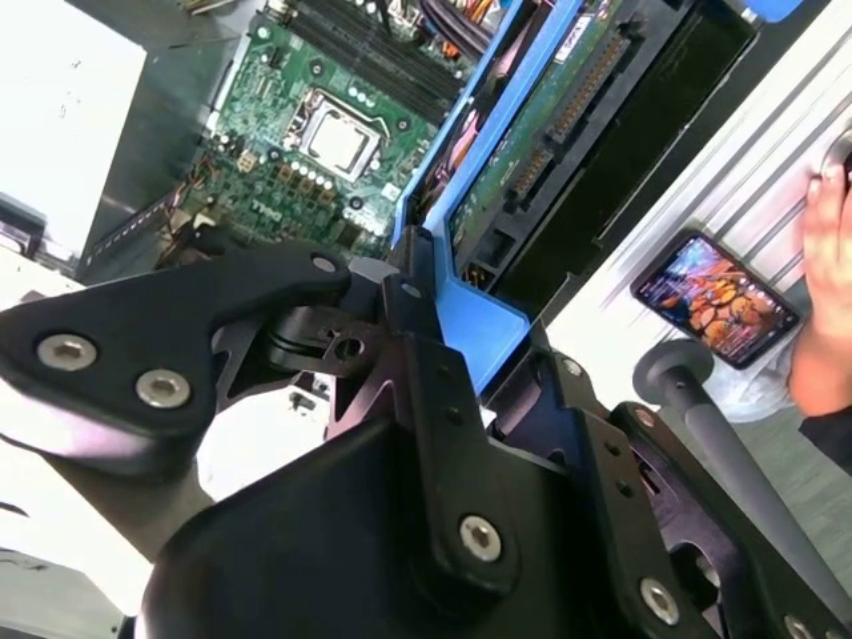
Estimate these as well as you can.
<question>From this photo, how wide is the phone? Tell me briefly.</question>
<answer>I'd say 7.9 cm.</answer>
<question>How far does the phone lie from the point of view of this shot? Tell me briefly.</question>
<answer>Close to 47.9 cm.</answer>
